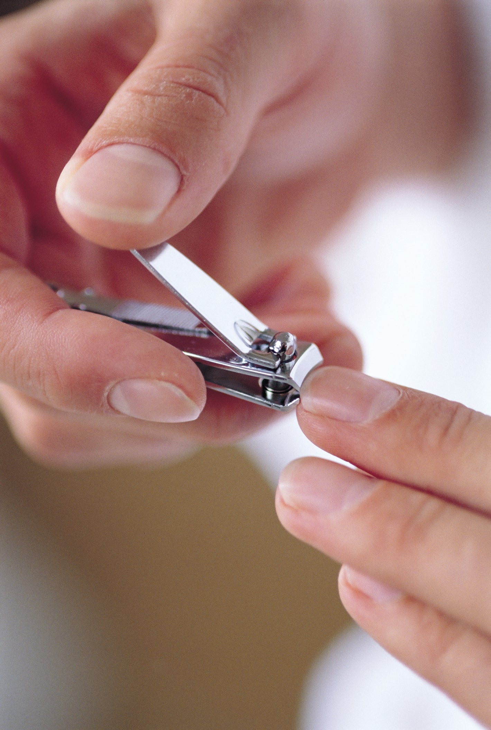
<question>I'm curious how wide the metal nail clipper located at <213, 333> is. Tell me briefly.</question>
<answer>The breadth of the metal nail clipper located at <213, 333> is about 0.5in.</answer>
